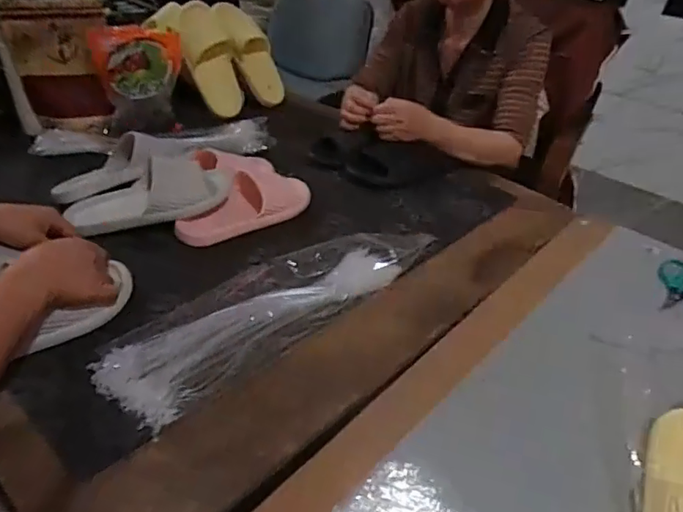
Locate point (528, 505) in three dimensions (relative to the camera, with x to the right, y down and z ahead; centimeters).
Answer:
(18.4, 24.7, 52.9)

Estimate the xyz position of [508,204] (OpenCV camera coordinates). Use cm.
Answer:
(30.7, -9.4, 101.0)

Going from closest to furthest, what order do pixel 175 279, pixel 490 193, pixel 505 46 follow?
1. pixel 175 279
2. pixel 490 193
3. pixel 505 46

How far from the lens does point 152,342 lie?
61.4 centimetres

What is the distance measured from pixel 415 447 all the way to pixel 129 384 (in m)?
0.316

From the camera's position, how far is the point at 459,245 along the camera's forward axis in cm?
89.1

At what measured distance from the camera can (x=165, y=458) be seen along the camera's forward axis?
515 millimetres

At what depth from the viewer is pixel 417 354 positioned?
67.4cm

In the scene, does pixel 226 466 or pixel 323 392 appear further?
pixel 323 392

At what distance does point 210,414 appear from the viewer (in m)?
0.557

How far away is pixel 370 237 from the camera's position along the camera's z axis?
2.628ft

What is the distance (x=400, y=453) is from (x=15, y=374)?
437mm

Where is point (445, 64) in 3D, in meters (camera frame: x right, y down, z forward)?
(0.248, -0.460, 1.316)

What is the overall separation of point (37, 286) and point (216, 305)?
208mm

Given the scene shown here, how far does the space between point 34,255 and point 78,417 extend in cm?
18.6

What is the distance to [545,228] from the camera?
948 mm

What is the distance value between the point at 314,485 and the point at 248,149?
0.762 meters

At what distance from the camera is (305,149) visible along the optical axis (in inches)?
44.37

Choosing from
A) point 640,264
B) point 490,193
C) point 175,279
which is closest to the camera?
point 175,279

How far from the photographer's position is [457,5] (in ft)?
4.058

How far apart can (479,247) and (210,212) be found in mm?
444

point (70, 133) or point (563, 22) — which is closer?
point (70, 133)

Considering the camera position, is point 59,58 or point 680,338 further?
point 59,58
